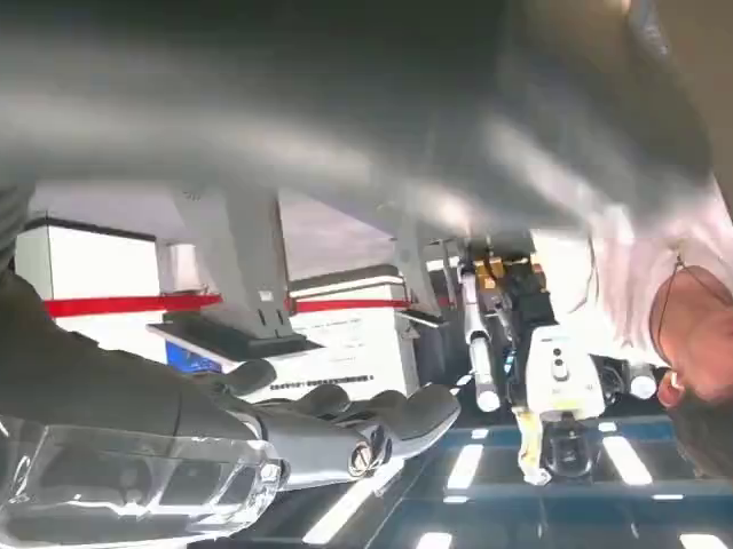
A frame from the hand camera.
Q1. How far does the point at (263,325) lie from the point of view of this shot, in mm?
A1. Roughly 1411 mm

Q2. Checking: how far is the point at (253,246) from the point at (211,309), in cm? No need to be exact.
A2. Roughly 22 cm

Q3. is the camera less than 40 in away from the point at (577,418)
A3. No

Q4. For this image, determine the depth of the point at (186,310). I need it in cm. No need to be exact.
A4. Roughly 141 cm

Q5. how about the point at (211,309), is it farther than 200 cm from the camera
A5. No

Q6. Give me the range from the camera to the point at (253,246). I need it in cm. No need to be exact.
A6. Roughly 143 cm

